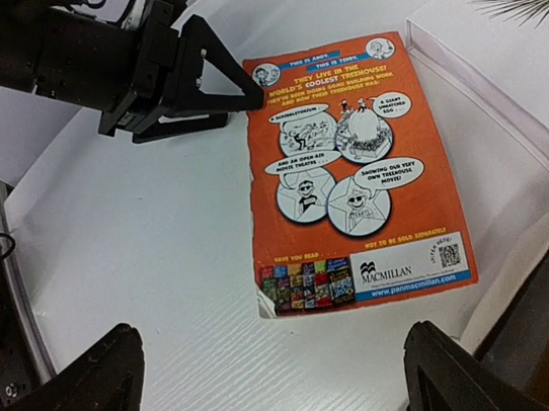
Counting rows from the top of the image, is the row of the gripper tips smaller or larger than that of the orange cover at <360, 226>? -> larger
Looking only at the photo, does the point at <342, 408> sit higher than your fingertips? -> no
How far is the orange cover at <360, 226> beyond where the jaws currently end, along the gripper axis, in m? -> 0.10 metres
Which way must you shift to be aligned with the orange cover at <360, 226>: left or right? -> right
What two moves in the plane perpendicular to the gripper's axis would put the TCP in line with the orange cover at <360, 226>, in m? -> right: 0.05 metres, down: 0.03 metres
